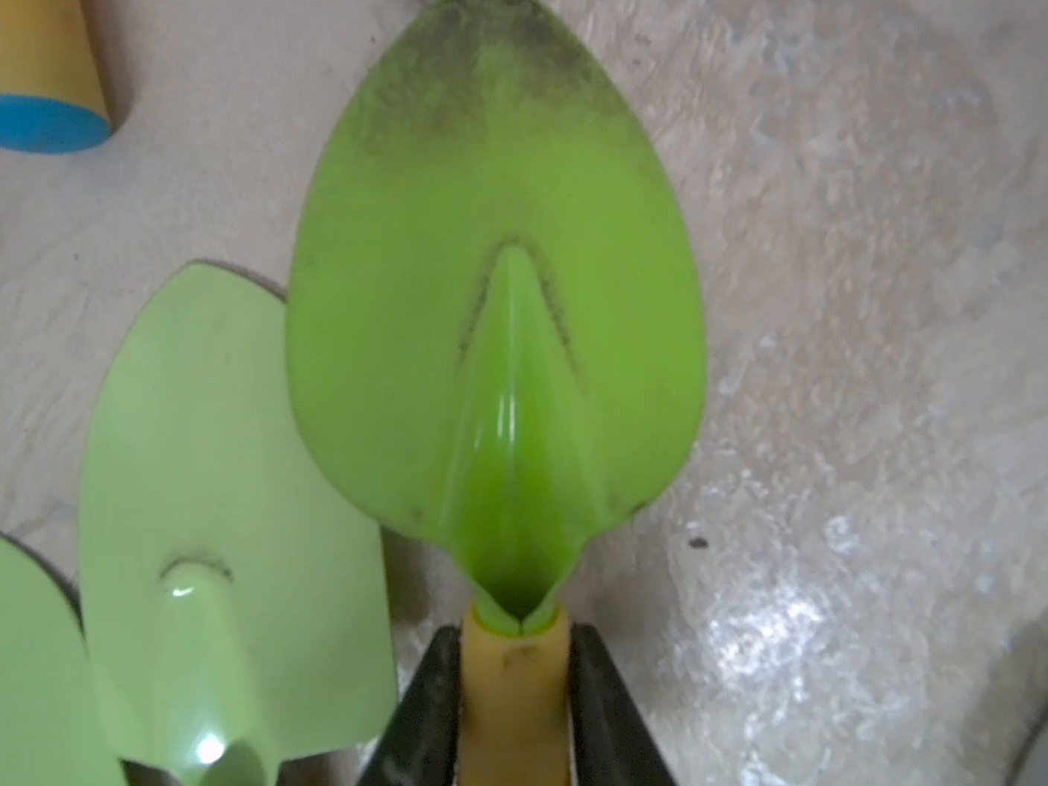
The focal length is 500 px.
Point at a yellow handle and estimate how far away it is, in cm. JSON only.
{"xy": [512, 776], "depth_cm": 7.5}
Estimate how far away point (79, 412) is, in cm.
11.8
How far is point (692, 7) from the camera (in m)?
0.099
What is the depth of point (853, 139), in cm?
9.7
